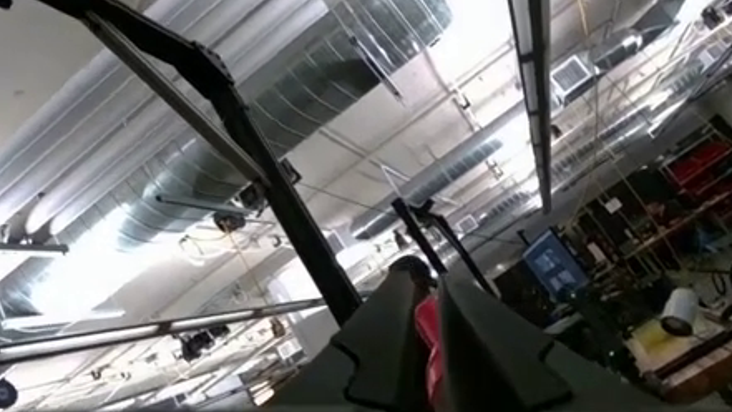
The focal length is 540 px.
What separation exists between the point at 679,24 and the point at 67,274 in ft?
16.63

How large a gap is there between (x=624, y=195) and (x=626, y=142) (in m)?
0.49

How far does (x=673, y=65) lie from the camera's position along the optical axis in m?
4.70

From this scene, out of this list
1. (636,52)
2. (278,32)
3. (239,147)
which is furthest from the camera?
(636,52)

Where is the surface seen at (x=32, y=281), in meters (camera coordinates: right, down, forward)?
(-1.776, 0.403, 2.897)

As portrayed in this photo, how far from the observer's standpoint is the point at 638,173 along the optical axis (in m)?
4.90

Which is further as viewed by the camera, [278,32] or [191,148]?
[191,148]

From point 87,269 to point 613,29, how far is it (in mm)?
4429

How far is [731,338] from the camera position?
5.438 feet

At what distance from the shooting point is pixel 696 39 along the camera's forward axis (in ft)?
15.50

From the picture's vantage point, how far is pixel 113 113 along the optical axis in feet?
6.77

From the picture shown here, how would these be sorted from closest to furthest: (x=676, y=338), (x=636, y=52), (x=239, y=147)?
(x=239, y=147) → (x=676, y=338) → (x=636, y=52)

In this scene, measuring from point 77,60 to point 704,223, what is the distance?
16.218ft

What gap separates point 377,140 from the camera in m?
4.26

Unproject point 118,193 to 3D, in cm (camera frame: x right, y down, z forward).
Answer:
(-123.4, -6.2, 271.6)

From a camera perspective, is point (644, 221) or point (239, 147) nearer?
point (239, 147)

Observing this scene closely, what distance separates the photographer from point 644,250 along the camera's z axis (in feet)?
15.54

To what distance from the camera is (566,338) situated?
9.933 feet

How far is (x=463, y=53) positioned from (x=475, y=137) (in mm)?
1174

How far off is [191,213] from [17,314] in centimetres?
111.2

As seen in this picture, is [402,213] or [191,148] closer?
[402,213]

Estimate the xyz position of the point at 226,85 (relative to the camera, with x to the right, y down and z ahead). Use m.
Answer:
(-0.201, -0.174, 0.784)

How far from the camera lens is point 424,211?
8.040 feet
